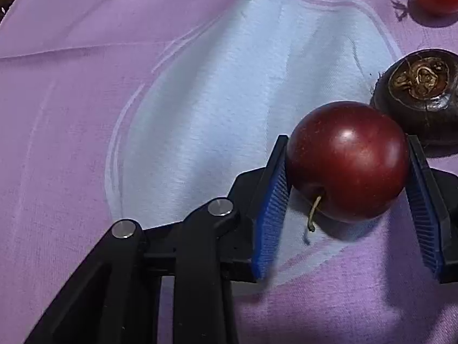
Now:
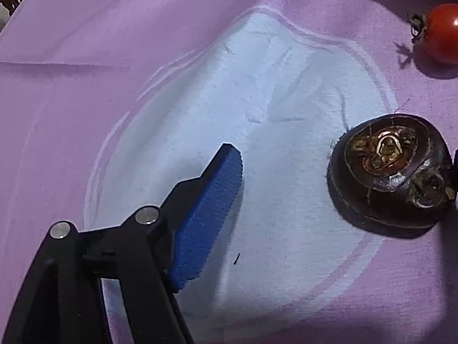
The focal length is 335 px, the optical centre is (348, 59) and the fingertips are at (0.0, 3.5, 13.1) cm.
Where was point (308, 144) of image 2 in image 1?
[329, 87]
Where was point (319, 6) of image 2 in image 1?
out of view
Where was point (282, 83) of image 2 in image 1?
[297, 44]
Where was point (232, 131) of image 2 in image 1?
[257, 89]
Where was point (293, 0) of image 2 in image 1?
out of view
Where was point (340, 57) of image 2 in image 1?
[347, 13]
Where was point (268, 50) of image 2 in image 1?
[281, 16]
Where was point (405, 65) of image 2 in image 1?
[402, 18]
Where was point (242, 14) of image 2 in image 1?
out of view
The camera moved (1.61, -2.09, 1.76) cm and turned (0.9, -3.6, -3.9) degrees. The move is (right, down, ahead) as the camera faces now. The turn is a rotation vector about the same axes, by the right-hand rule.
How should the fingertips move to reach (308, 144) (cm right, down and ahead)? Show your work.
Same point in image 1: (329, 87)
Lens distortion: small
Without the rotation = (329, 87) rotated by (-0.9, 3.6, 3.9) degrees = (348, 92)
Shift in y = 92 - 144 = -52 px
Pixels from centre = 92 - 59 = 33 px
Depth = (focal length × move down - pixels from centre × move ahead) / shift = (335 × (-2.09) - 33 × 1.76) / (-52) = (-700.15 - 58.08) / (-52) = -758.23 / (-52) = 14.6 cm
Right of the camera = (x - centre x) × depth / focal length = (308 - 348) × 14.6 / 335 = -1.7 cm
Down from the camera = (y - centre y) × depth / focal length = (144 - 59) × 14.6 / 335 = 3.7 cm
Offset = (right, down, depth) - fingertips = (-1.7, 3.7, 14.6) - (0.0, 3.5, 13.1) = (-1.7, 0.2, 1.5) cm
Between the fingers? maybe
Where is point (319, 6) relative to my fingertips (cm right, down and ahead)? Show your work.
Same point in image 1: out of view, so can't triangulate
Estimated depth ≈ 19.8 cm
Right of the camera = (x - centre x) × depth / focal length = (319 - 348) × 19.8 / 335 = -1.7 cm
Down from the camera = (y - centre y) × depth / focal length = (6 - 59) × 19.8 / 335 = -3.1 cm
Offset = (right, down, depth) - fingertips = (-1.7, -3.1, 19.8) - (0.0, 3.5, 13.1) = (-1.7, -6.6, 6.7) cm
Between the fingers? no
